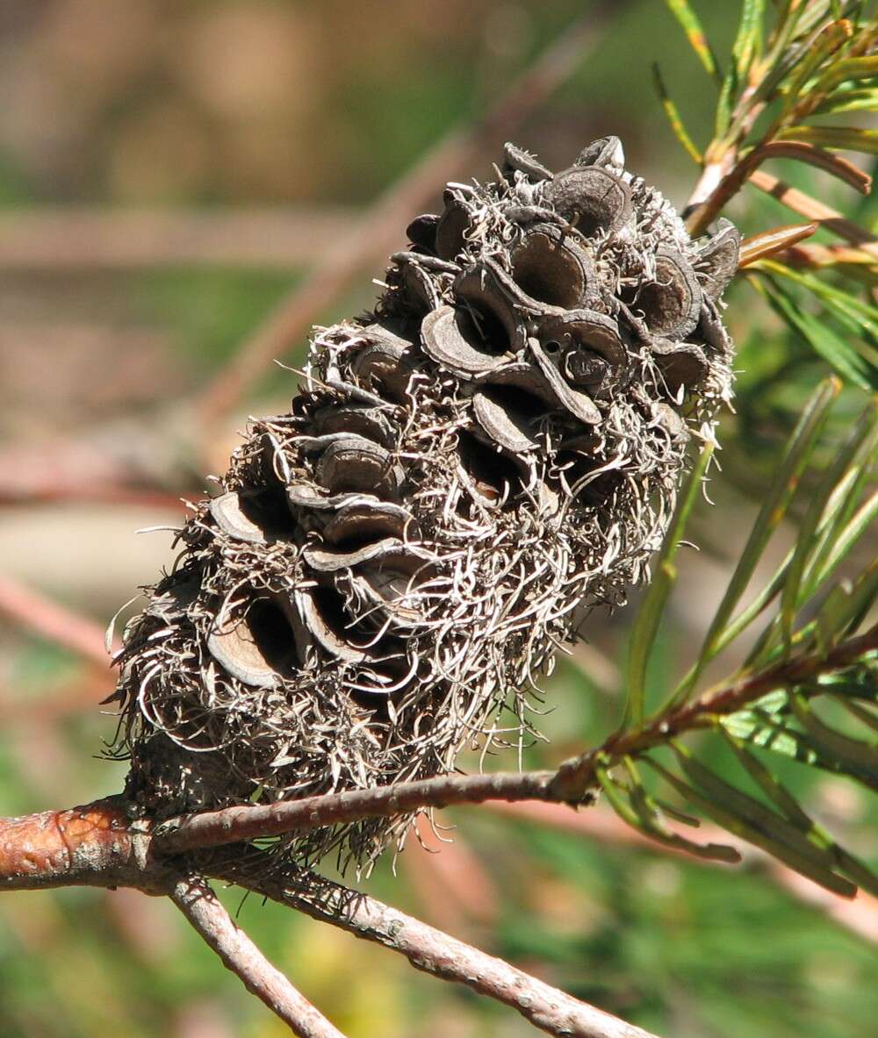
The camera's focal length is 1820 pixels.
Compute the real length of the sunlit leaf located at (766, 523). [m] Return JSON. Answer: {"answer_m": 0.035}
I'm wondering whether the banksia seed cone located at (435, 500) is less wide than 0.099 m. Return JSON. Answer: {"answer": true}
Give me the width of the green needle leaf located at (758, 835), please. [m] Return JSON. Answer: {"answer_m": 0.003}
